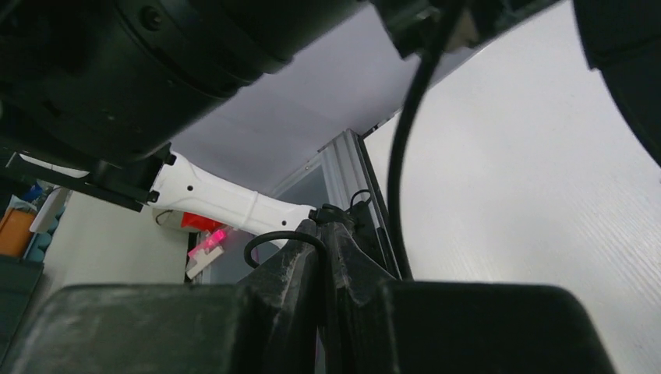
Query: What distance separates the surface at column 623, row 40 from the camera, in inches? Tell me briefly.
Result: The depth of the surface at column 623, row 40 is 3.4 inches.
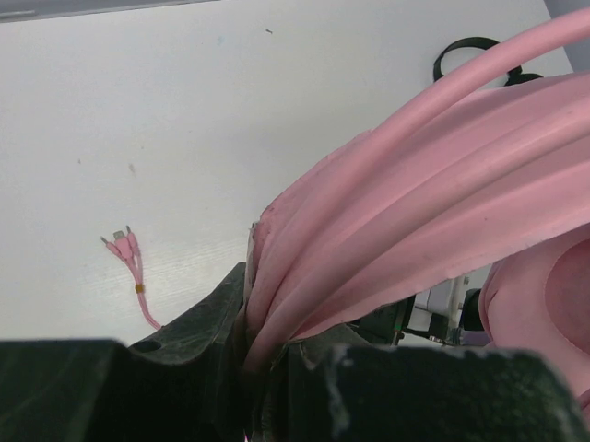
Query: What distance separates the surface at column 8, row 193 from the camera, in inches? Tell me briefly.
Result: The depth of the surface at column 8, row 193 is 21.4 inches.
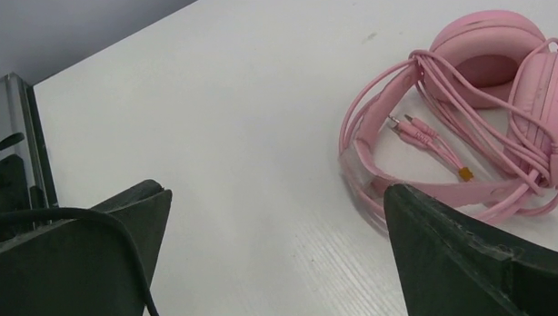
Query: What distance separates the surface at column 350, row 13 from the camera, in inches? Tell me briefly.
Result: The depth of the surface at column 350, row 13 is 20.8 inches.
